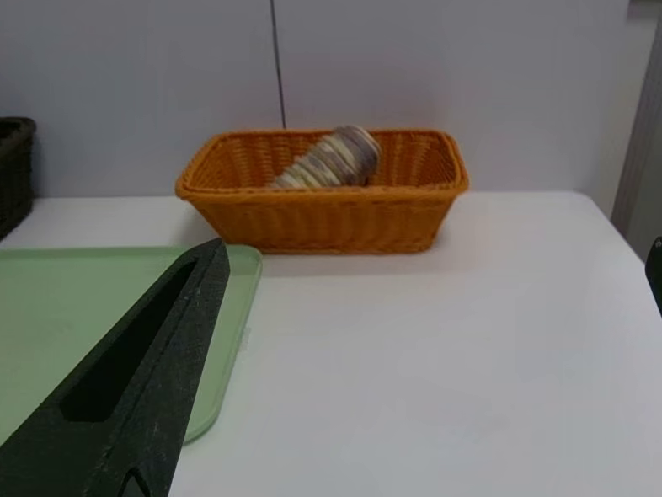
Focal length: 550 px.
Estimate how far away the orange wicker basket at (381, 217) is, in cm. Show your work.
Real span ≈ 27.5 cm
Opposite edges: (176, 191), (461, 191)
Span in the image = 461 - 176 = 285 px
Distance from the camera = focal length × real span / span in the image = 550 × 27.5 / 285 = 53.1 cm
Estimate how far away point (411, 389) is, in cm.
42.4
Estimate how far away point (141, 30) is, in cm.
61.2
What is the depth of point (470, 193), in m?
0.733
